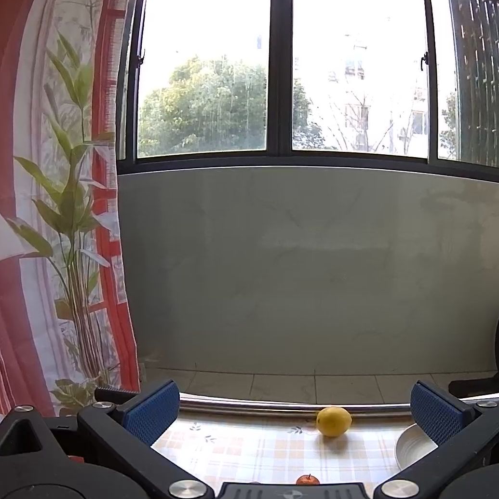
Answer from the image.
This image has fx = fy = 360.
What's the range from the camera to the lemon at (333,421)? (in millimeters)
589 millimeters.

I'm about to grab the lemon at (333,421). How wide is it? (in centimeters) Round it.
6 centimeters.

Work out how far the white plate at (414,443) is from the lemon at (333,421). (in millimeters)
148 millimeters.

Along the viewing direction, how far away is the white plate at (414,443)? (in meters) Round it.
0.56 meters.

